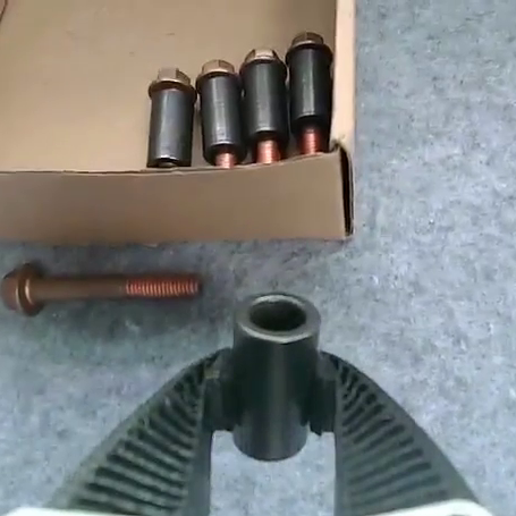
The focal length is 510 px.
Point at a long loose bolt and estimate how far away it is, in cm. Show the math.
Location: (99, 287)
Edges: (0, 289), (200, 289)
Apparent span = 200 − 0 = 200 px
Real span ≈ 7.7 cm
Distance = focal length × real span ÷ apparent span = 510 × 7.7 ÷ 200 = 19.6 cm
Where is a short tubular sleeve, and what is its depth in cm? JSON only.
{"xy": [273, 375], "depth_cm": 10.8}
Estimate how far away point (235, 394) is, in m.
0.12
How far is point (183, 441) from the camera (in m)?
0.09
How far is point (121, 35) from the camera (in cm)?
24.5
